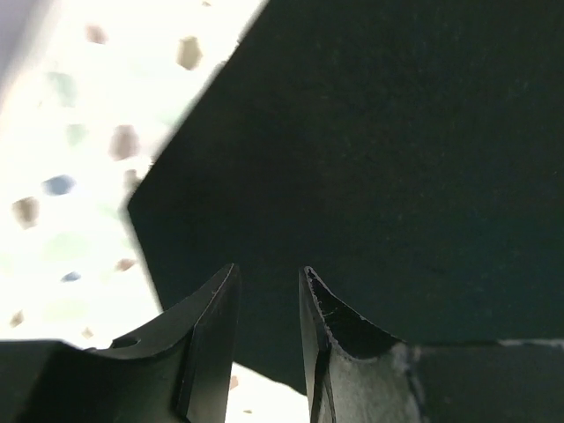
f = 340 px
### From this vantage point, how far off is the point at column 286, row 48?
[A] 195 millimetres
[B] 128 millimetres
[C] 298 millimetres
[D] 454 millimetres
A

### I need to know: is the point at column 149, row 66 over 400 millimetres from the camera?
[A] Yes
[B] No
B

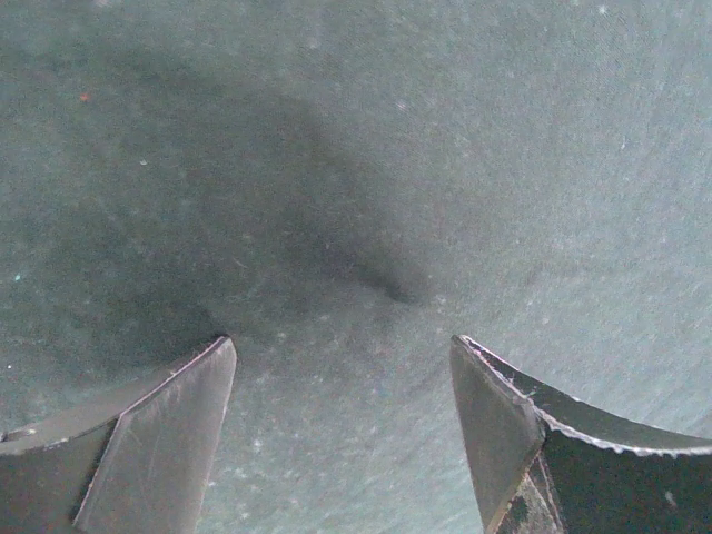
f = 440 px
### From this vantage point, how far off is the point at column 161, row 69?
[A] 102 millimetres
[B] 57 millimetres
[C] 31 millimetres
A

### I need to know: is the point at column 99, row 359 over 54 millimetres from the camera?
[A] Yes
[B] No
A

